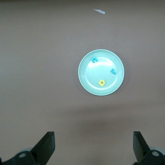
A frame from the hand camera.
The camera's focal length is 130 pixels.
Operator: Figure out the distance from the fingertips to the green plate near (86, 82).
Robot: 43.2 centimeters
